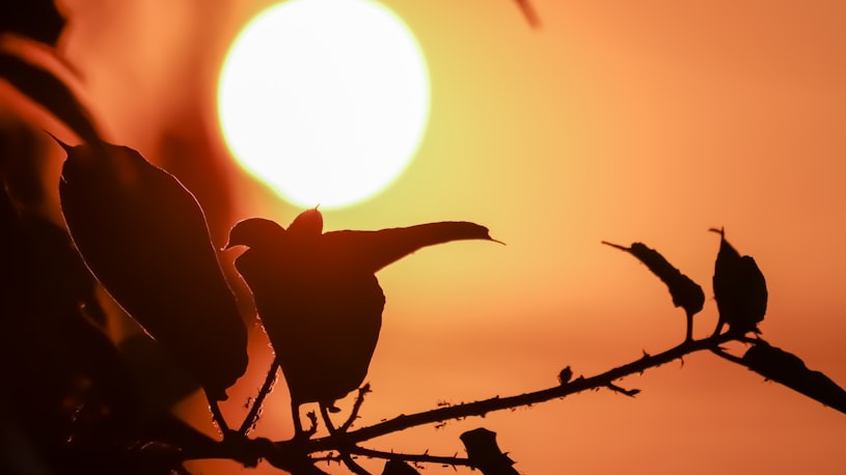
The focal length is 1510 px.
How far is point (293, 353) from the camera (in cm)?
42.1
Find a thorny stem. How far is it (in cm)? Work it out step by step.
Position in the image: (447, 414)
Edges: (194, 455), (742, 339)
Apparent size = √((742 − 194)² + (455 − 339)²) = 560 px
Physical size ≈ 15.0 cm
Distance from the camera = focal length × physical size / apparent size = 1510 × 15.0 / 560 = 40.4 cm
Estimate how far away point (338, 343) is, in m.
0.419
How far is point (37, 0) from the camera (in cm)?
40.4
